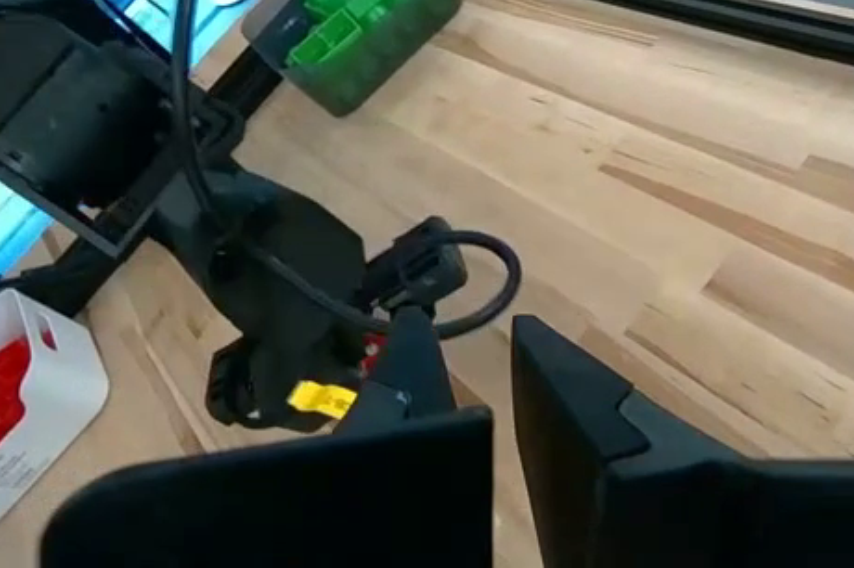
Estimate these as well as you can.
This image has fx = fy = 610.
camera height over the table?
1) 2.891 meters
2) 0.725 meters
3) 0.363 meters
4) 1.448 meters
3
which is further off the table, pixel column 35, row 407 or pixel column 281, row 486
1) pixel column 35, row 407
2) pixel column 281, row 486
2
